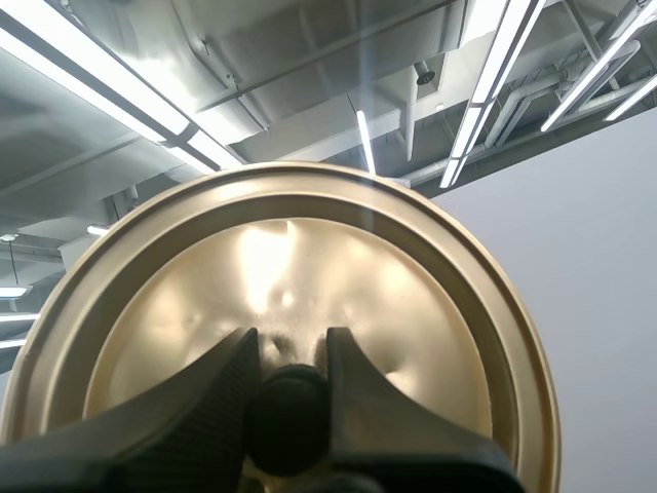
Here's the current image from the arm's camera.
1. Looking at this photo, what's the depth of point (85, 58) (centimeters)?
approximately 101.6 cm
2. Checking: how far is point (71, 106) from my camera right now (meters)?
approximately 2.062 m
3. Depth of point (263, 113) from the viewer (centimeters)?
approximately 252.6 cm
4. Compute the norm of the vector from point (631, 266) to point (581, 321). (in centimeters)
approximately 14.4 cm
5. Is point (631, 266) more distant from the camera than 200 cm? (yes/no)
no
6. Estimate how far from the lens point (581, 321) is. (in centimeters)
approximately 76.7 cm
